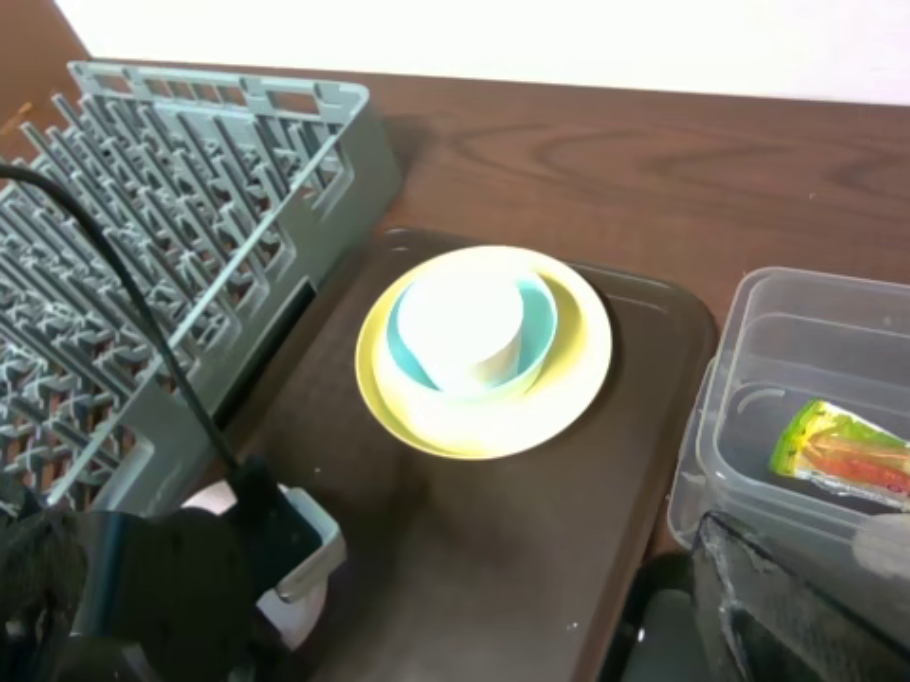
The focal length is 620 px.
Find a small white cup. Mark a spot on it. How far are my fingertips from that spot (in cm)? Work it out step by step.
Where the fingertips would meet: at (378, 564), depth ≈ 9.5 cm
Small white cup: at (463, 305), depth ≈ 37.9 cm
Ahead = object depth - fingertip depth = 37.9 - 9.5 = 28.4 cm
Right of the fingertips ≈ 5.2 cm
Down from the fingertips ≈ -5.5 cm
Straight-line distance = √(ahead² + right² + down²) = √(28.4² + 5.2² + (-5.5)²) = 29.4 cm
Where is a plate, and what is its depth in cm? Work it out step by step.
Position in the image: (457, 429)
Edge pixels: (355, 353), (611, 353)
Size in pixels = 611 - 355 = 256 px
Physical size ≈ 18.6 cm
Depth = focal length × physical size / size in pixels = 620 × 18.6 / 256 = 45.0 cm
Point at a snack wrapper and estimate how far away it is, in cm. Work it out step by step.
Position in the image: (842, 453)
Edge pixels: (870, 498), (892, 434)
Size in pixels = √((892 - 870)² + (498 - 434)²) = 68 px
Physical size ≈ 3.7 cm
Depth = focal length × physical size / size in pixels = 620 × 3.7 / 68 = 33.7 cm
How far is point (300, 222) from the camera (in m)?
0.500
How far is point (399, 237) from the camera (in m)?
0.551
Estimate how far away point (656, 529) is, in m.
0.359
